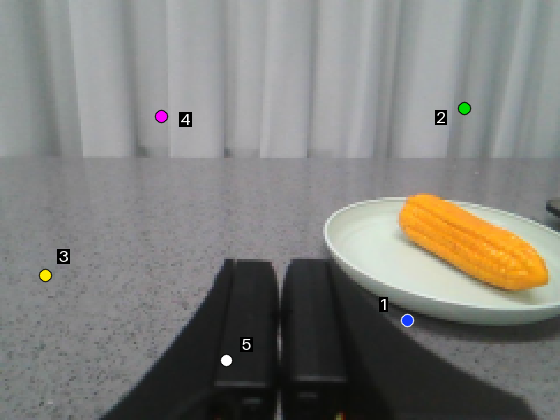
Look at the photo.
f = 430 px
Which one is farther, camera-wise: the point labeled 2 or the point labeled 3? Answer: point labeled 2
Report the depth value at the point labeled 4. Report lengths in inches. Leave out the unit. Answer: 28.1
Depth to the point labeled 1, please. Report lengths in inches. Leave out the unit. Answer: 11.3
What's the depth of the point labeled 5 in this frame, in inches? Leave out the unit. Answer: 2.9
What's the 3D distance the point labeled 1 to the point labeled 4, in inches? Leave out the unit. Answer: 21.8
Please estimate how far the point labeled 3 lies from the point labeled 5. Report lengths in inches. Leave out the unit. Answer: 12.7
